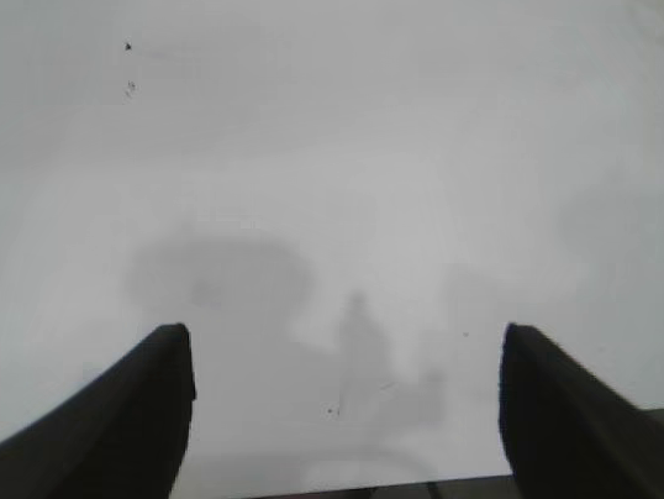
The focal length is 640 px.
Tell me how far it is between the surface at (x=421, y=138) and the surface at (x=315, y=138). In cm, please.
Around 5.2cm.
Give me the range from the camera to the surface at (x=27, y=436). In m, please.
Depth: 0.081m.
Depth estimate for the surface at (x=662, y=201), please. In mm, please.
Maybe 309mm.
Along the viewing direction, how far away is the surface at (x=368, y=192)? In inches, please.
Looks like 12.2in.
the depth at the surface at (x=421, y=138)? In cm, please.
Approximately 31.1cm.
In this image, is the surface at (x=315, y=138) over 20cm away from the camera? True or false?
true
